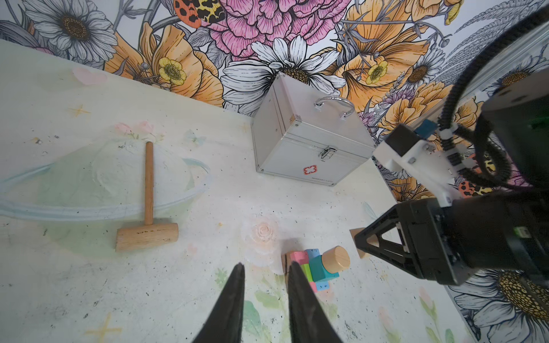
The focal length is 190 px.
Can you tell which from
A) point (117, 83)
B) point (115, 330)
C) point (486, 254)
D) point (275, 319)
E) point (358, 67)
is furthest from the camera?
point (358, 67)

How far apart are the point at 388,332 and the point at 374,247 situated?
291 millimetres

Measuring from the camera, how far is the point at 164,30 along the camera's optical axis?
1.273ft

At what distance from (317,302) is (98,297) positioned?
284 mm

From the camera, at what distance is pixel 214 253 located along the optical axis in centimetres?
31.1

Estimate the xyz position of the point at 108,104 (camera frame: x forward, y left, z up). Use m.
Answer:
(0.372, 0.307, 0.109)

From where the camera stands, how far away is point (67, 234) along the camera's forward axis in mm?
242

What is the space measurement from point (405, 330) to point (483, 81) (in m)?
0.713

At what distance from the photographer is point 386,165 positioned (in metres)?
0.226

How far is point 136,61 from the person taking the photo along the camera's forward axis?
0.422 m

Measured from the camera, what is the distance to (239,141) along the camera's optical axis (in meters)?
0.485

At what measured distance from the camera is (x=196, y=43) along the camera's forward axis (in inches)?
16.32

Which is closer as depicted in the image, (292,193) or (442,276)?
(442,276)

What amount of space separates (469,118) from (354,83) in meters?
0.422

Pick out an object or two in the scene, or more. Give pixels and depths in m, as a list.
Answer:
- silver case (309, 149): 0.414 m

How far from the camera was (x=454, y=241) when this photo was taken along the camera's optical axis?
0.168 m

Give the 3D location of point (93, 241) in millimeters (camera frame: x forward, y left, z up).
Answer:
(251, 226, -94)

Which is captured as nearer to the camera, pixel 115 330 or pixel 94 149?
pixel 115 330
